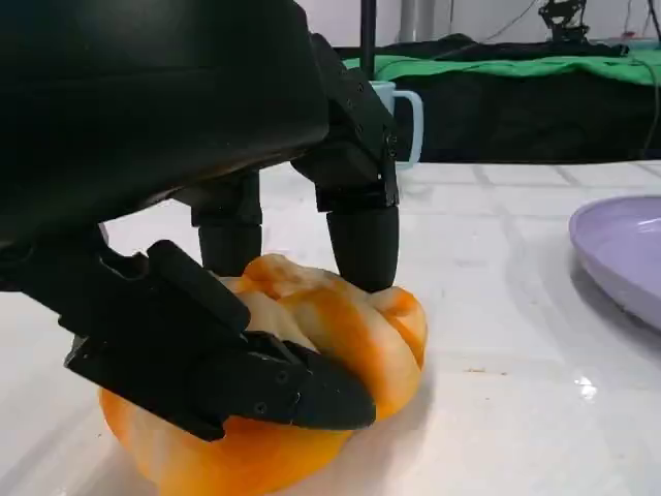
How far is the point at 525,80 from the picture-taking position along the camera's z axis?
1.999 feet

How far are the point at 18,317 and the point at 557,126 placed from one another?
0.68 meters

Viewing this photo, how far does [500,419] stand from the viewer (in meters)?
0.15

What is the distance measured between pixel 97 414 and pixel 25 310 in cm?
11.3

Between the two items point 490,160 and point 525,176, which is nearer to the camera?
point 525,176

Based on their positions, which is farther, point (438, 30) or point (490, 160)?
point (438, 30)

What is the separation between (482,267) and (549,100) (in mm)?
485

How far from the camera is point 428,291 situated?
0.749 feet

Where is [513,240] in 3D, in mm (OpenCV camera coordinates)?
(125, -7, 286)

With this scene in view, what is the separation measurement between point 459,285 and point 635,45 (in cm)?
134.0

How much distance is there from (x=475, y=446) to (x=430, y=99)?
611 millimetres

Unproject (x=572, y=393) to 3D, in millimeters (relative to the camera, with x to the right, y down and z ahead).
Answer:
(93, 56, 157)

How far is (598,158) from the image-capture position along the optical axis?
0.62 meters

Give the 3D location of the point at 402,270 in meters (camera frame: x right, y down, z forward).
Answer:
(0.041, 0.013, 0.251)

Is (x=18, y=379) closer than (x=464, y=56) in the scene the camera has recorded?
Yes

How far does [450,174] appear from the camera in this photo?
0.43 metres

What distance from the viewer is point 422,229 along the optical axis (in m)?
0.31

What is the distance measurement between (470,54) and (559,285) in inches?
30.08

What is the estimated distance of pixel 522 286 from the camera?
0.23m

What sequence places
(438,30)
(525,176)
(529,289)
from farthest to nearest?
(438,30) > (525,176) > (529,289)

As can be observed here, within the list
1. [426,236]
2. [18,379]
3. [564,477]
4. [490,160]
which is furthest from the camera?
[490,160]

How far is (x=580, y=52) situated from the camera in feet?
2.78

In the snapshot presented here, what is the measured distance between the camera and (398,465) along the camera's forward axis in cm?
13.3
